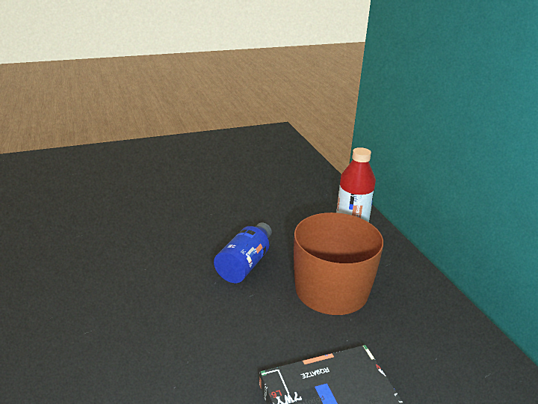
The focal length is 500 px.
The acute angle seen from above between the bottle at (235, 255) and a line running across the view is 63°.
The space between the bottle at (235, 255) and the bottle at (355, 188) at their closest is 0.124 m.
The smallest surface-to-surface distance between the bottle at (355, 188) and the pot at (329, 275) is 0.072 m.
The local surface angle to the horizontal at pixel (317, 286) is 85°.
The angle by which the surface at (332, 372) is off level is 0°.
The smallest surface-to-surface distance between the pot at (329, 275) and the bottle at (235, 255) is 0.060 m.
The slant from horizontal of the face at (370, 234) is 88°.
